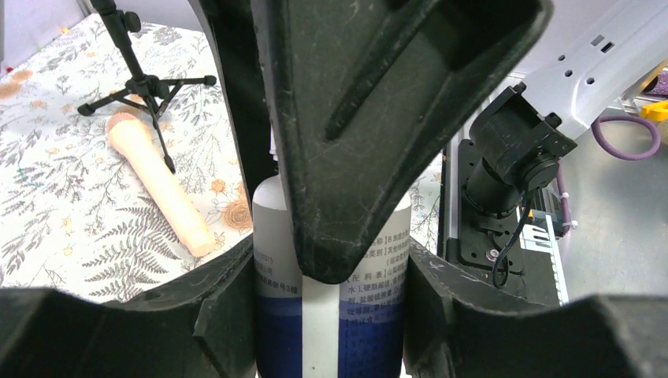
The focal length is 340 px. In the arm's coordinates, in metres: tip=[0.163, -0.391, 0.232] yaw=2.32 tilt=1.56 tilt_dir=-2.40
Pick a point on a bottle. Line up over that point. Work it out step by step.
Bottle: pixel (369, 324)
Where the gripper would land: (322, 357)
Offset right in the picture: about 0.012 m
Offset up in the picture: about -0.048 m (measured parallel to the ground, though from here the point appears above the landing spot)
Picture right, in the arm's axes = (cos(yaw), sin(yaw)) = (cos(2.32), sin(2.32)) = (-0.681, 0.732)
Picture up, in the arm's axes = (-sin(yaw), cos(yaw)) = (-0.732, -0.681)
Move = offset right * picture right + offset up * picture up = 0.012 * (-0.681, 0.732) + (-0.048) * (-0.732, -0.681) = (0.027, 0.041) m
Goal = tip + move = (0.163, -0.391) + (0.027, 0.041) = (0.190, -0.350) m
Distance to move = sqrt(0.027^2 + 0.041^2) = 0.049 m
Already lined up (within 0.02 m)? 0.049 >= 0.02, so no
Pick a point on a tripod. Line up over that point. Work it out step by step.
Tripod: pixel (149, 87)
Where the gripper would land: (322, 357)
Offset right in the picture: about -0.238 m
Offset up in the picture: about 0.311 m
Picture right, in the arm's axes = (cos(yaw), sin(yaw)) = (cos(2.32), sin(2.32)) = (-0.681, 0.732)
Picture up, in the arm's axes = (-sin(yaw), cos(yaw)) = (-0.732, -0.681)
Move = offset right * picture right + offset up * picture up = -0.238 * (-0.681, 0.732) + 0.311 * (-0.732, -0.681) = (-0.066, -0.386) m
Goal = tip + move = (0.163, -0.391) + (-0.066, -0.386) = (0.097, -0.777) m
Distance to move = sqrt((-0.066)^2 + (-0.386)^2) = 0.392 m
Already lined up (within 0.02 m)? 0.392 >= 0.02, so no
